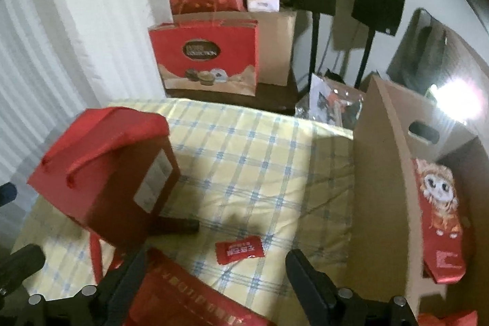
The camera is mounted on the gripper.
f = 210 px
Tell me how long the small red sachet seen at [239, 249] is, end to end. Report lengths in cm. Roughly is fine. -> 5 cm
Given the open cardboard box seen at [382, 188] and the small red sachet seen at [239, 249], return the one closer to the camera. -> The open cardboard box
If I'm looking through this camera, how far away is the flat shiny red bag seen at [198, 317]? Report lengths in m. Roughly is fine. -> 0.17 m
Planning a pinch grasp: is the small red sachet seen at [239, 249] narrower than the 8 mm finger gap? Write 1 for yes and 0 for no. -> 0
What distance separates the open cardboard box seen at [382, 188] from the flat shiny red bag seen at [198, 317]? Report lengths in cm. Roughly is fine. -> 20 cm
